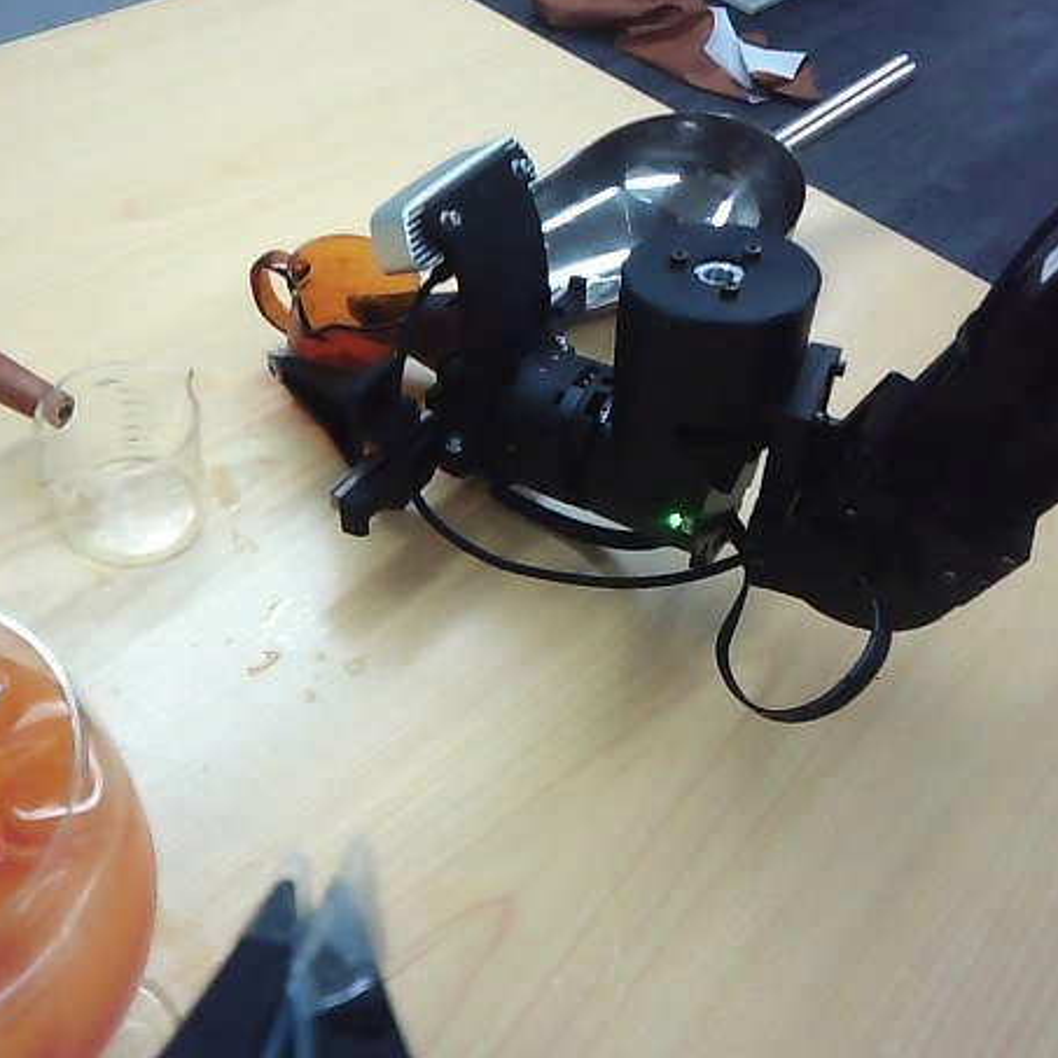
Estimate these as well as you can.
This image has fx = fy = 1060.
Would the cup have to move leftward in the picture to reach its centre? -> no
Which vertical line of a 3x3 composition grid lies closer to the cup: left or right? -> left
